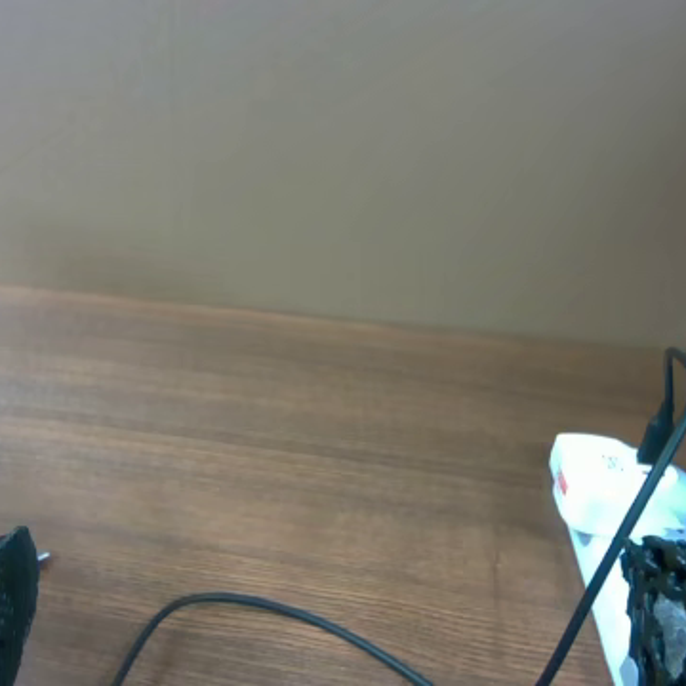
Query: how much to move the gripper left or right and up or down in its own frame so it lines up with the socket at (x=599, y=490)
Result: Right by 5.5 in / down by 5.5 in
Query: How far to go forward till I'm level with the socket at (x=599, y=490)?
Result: Roughly 7.8 in
